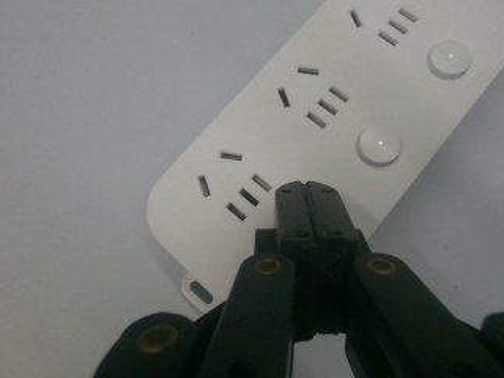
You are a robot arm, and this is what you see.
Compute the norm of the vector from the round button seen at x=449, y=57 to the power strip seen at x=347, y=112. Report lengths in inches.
Just about 1.6 inches.

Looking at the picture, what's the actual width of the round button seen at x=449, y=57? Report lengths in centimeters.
roughly 1.5 centimeters

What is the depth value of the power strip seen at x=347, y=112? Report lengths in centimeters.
It's roughly 11.5 centimeters from the lens.

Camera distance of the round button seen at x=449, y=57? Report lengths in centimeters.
Maybe 11.8 centimeters.

